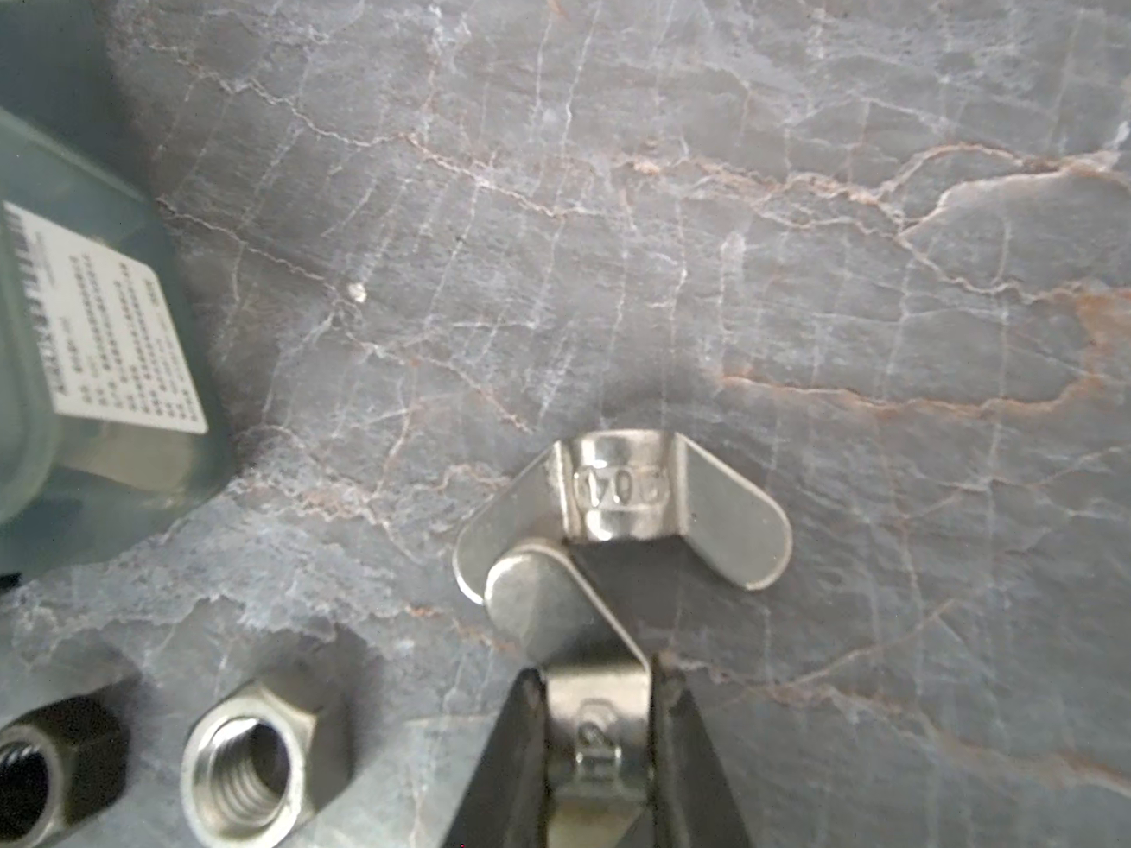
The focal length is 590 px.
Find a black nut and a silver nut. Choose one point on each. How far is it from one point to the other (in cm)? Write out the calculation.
Black nut: pixel (49, 768), depth ≈ 10.0 cm
Silver nut: pixel (257, 743), depth ≈ 10.7 cm
Difference in the image plane ≈ 3.2 cm
Depth difference = 10.7 - 10.0 = 0.7 cm
Straight-line distance = √(difference in the image plane² + depth difference²) = √(3.2² + 0.7²) = 3.3 cm
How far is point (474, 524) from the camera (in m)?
0.101
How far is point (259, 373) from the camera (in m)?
0.123
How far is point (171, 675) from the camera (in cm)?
11.3
